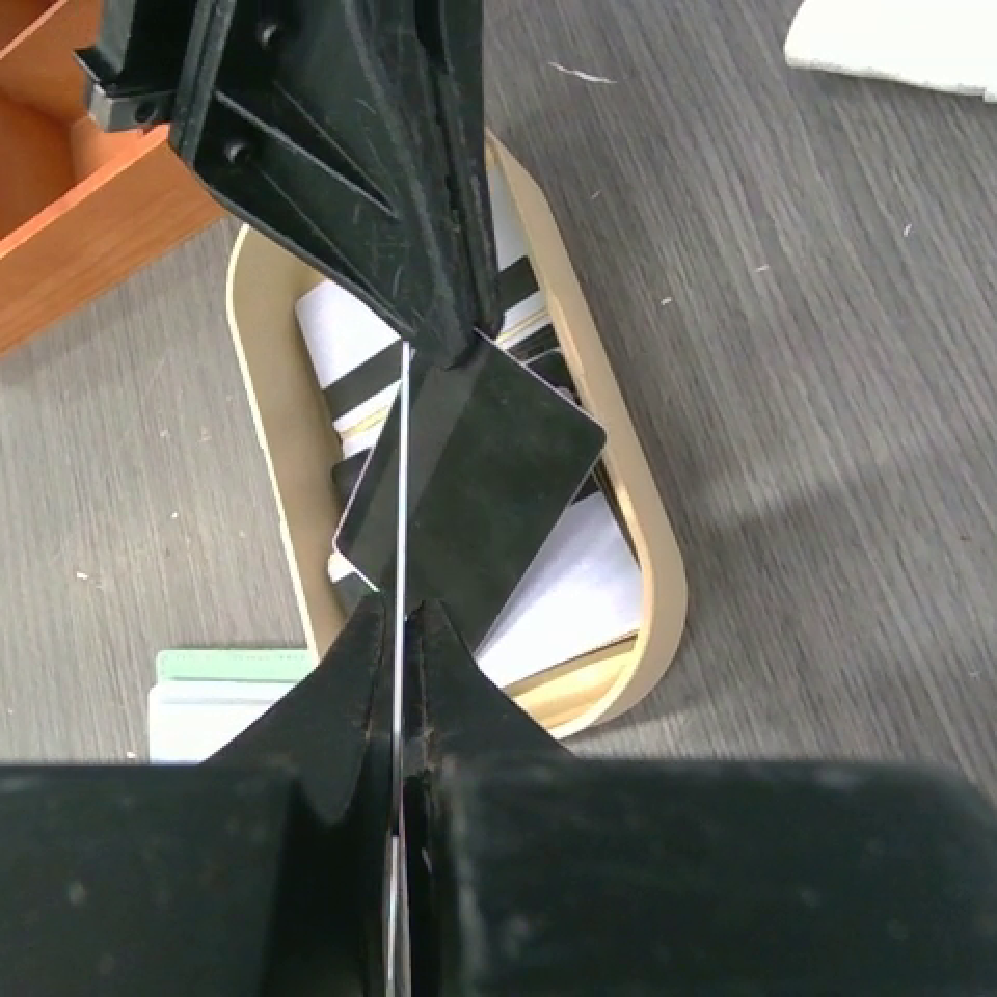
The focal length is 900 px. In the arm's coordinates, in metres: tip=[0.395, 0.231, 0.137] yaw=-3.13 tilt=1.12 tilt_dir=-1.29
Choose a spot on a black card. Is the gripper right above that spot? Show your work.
Black card: pixel (503, 441)
Where the gripper would land: (578, 636)
Offset right in the image ≈ -0.005 m
Offset up in the image ≈ 0.045 m
Image right, in the arm's axes = (cos(yaw), sin(yaw)) = (cos(-3.13), sin(-3.13)) = (-1.000, -0.012)
Image up, in the arm's axes = (-sin(yaw), cos(yaw)) = (0.012, -1.000)
Move = offset right × image right + offset up × image up = -0.005 × (-1.000, -0.012) + 0.045 × (0.012, -1.000) = (0.006, -0.045) m
Target = tip + move = (0.395, 0.231) + (0.006, -0.045) = (0.401, 0.186) m
Length of the move = √(0.006² + (-0.045)²) = 0.045 m
Lined up (within 0.02 m)? 0.045 ≥ 0.02, so no
